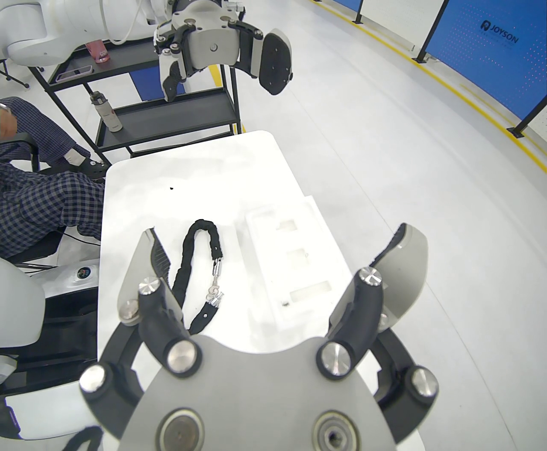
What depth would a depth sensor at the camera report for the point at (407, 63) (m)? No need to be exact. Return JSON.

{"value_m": 2.3}

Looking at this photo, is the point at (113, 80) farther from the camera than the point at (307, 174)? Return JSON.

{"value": true}

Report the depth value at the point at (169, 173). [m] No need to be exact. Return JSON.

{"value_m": 0.7}

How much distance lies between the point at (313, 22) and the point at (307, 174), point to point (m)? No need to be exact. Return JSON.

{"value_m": 3.0}

